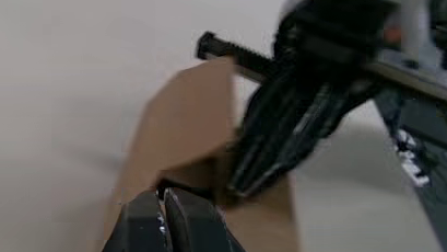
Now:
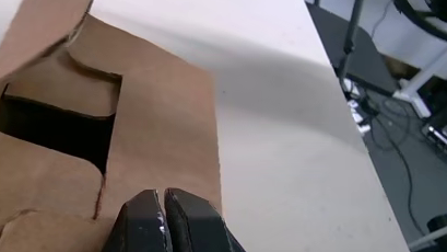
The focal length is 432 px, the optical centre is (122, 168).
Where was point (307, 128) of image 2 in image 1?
[360, 184]
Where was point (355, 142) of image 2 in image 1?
[407, 198]
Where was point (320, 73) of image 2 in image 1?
[373, 132]
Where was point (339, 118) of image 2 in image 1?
[391, 175]
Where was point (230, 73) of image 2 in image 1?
hidden
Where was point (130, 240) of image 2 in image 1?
on the gripper
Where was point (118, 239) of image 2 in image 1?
on the gripper
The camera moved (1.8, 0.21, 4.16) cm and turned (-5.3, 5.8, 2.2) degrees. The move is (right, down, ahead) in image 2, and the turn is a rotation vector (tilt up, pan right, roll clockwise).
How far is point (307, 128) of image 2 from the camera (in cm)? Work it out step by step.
Same point in image 1: (360, 184)
Lens distortion: small
Without the rotation = (360, 184) rotated by (5.3, -5.8, -2.2) degrees = (306, 136)
Disparity in y = 136 - 128 = 8 px, too small to triangulate
Estimated depth: about 29.6 cm
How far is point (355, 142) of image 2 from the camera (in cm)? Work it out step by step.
Same point in image 1: (407, 198)
Lens distortion: small
Without the rotation = (407, 198) rotated by (5.3, -5.8, -2.2) degrees = (348, 148)
Disparity in x = 348 - 355 = -7 px, too small to triangulate
Estimated depth: about 30.3 cm
